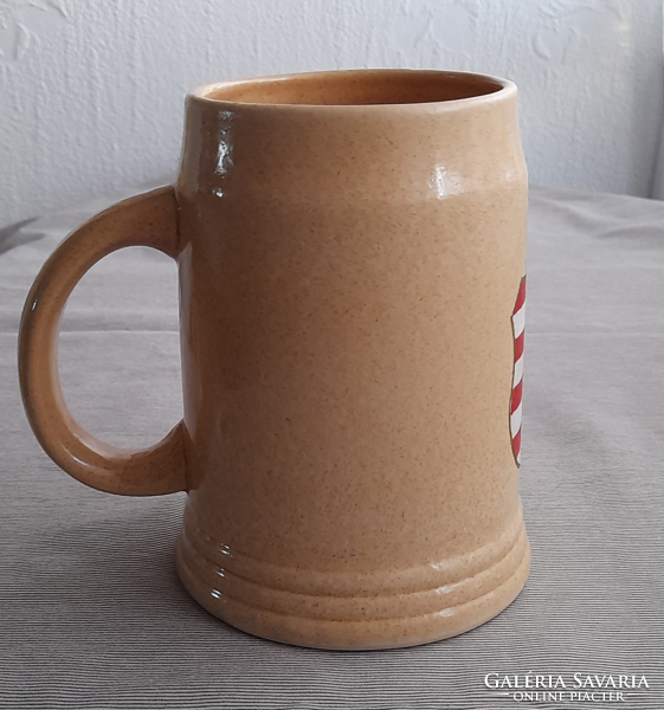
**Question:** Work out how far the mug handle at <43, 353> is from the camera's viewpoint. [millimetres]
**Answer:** 362

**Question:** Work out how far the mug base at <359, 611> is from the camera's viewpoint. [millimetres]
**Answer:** 350

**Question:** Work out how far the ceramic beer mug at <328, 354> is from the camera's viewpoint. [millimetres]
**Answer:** 335

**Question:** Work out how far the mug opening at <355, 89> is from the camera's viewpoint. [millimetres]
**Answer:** 399

